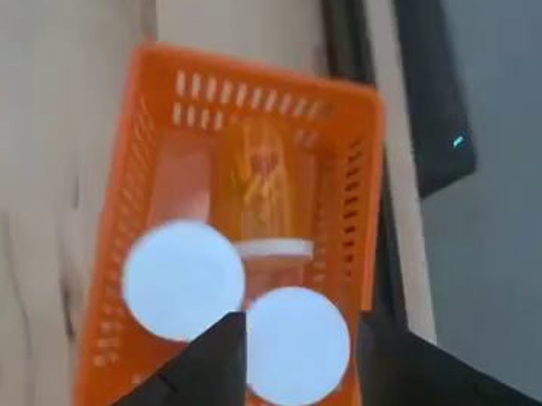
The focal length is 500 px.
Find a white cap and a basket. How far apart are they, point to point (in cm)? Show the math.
White cap: pixel (183, 280), depth ~ 18.6 cm
Basket: pixel (194, 90), depth ~ 22.9 cm
Gap in the image plane ~ 8.4 cm
Depth gap = 22.9 - 18.6 = 4.3 cm
Distance = sqrt(gap in the image plane**2 + depth gap**2) = sqrt(8.4**2 + 4.3**2) = 9.4 cm
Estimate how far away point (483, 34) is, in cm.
134.2
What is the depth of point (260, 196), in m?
0.243
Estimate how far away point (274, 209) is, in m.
0.243
